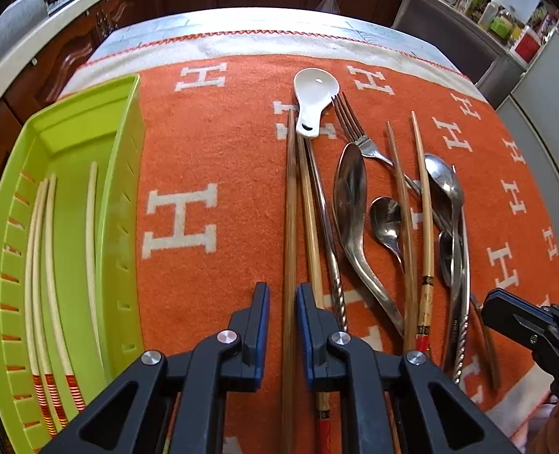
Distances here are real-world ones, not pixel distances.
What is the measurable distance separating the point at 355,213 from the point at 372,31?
39.3 centimetres

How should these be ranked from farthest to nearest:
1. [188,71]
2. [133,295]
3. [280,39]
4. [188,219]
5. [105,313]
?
[280,39], [188,71], [188,219], [133,295], [105,313]

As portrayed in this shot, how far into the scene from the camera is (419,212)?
15.9cm

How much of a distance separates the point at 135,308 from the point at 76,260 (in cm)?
5.9

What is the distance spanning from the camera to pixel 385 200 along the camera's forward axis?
0.146 m

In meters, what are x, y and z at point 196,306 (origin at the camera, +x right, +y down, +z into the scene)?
(-0.044, 0.043, 0.121)

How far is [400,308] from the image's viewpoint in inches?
5.16

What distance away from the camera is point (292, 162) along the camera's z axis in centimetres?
15.9

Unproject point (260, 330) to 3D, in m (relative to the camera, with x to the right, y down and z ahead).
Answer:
(-0.007, 0.038, 0.086)

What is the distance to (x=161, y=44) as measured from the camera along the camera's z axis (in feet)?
0.721

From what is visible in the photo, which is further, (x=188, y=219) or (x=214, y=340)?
(x=188, y=219)

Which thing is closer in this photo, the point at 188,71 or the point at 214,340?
the point at 214,340

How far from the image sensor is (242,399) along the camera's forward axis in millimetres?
104

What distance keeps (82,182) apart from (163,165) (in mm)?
70

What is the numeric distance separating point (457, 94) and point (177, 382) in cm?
43.3

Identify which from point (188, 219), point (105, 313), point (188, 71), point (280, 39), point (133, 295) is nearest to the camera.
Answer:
point (105, 313)

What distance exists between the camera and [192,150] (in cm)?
15.8

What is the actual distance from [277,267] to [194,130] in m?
0.117

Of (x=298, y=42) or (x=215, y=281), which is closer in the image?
(x=215, y=281)

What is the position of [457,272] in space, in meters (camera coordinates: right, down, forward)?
(0.123, 0.031, 0.136)

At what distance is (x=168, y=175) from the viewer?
0.149 m

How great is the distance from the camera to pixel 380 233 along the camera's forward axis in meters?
0.145

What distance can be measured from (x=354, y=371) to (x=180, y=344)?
0.302 ft
